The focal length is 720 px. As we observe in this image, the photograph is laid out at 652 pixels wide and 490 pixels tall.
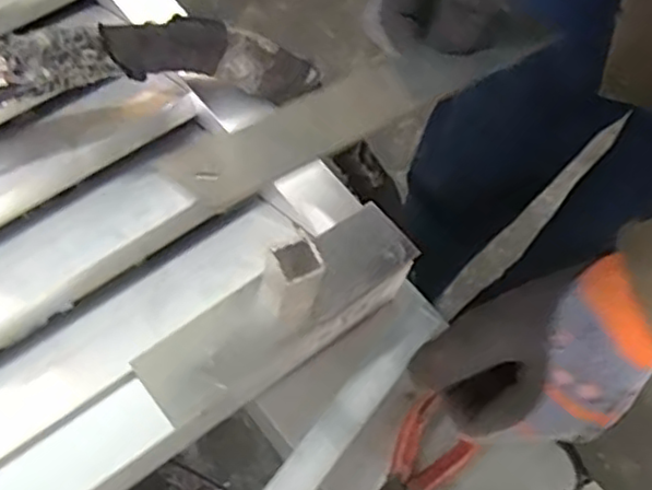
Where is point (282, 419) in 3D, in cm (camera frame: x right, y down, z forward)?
(-3.1, 12.0, 49.3)

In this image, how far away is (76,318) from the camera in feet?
1.562

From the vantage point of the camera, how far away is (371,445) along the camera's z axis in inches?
19.50

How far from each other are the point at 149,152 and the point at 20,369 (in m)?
0.190

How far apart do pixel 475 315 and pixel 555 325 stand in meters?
0.041

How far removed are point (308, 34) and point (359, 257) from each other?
1168mm

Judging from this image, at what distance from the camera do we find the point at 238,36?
509mm

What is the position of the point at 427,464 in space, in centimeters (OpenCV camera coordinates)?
(6.9, 15.2, 50.8)

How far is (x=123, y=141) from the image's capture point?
0.530 meters

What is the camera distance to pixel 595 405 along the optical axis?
38.3cm

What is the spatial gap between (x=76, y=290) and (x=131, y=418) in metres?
0.107

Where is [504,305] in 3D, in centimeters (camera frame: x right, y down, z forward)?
(9.3, 3.3, 39.7)

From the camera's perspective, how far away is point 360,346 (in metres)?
0.526

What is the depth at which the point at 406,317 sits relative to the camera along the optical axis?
0.523 metres

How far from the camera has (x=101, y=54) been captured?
0.489m

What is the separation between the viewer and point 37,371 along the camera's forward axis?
1.499 feet
